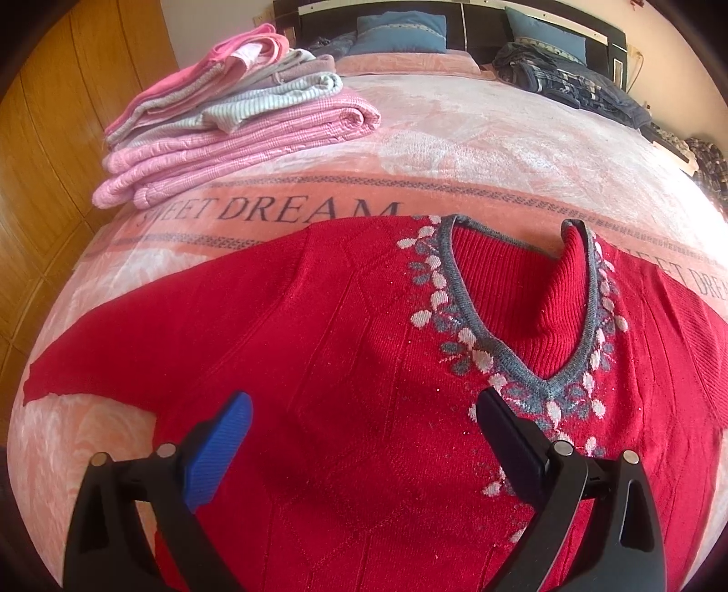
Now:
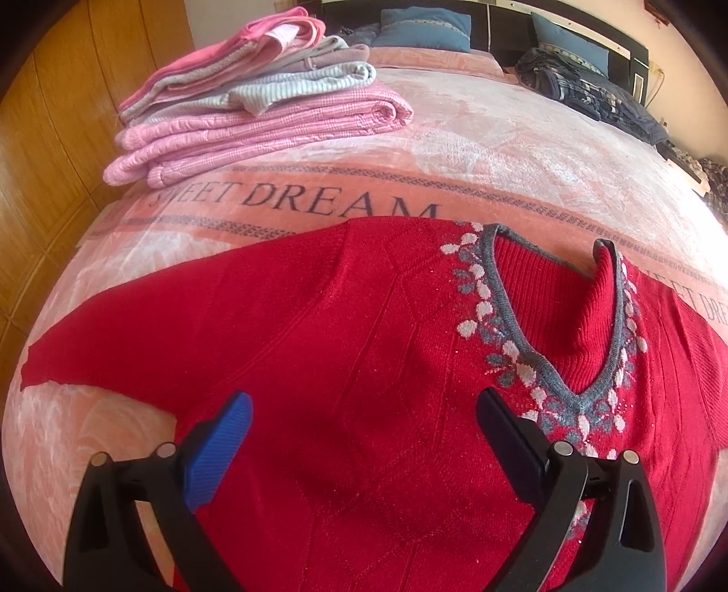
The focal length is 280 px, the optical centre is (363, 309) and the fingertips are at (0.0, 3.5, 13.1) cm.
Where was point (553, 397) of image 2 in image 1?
[515, 383]
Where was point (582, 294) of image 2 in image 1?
[547, 275]
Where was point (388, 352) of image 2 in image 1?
[342, 346]
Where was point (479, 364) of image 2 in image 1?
[433, 353]
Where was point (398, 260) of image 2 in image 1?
[355, 258]
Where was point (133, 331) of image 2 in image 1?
[122, 342]
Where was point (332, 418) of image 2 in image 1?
[289, 411]
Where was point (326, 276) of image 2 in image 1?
[288, 279]
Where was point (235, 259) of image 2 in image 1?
[210, 270]
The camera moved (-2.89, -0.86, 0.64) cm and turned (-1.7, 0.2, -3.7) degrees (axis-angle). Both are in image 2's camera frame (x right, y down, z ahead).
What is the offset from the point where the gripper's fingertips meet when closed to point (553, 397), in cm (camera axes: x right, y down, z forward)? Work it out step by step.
Same point in image 1: (515, 383)
Lens distortion: too large to triangulate
Depth ~ 12.6 cm
Right of the camera ~ 10.8 cm
Down from the camera ~ 5.0 cm
From the fingertips = (right, down, depth) - fingertips = (10.8, 5.0, 12.6) - (0.0, 3.5, 13.1) = (10.8, 1.5, -0.5) cm
Between the fingers? no
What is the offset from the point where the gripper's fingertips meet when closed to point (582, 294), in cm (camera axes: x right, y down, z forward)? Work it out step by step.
Same point in image 1: (547, 275)
Lens distortion: too large to triangulate
Depth ~ 15.9 cm
Right of the camera ~ 16.2 cm
Down from the camera ~ -1.1 cm
From the fingertips = (right, down, depth) - fingertips = (16.2, -1.1, 15.9) - (0.0, 3.5, 13.1) = (16.2, -4.6, 2.8) cm
Between the fingers? no
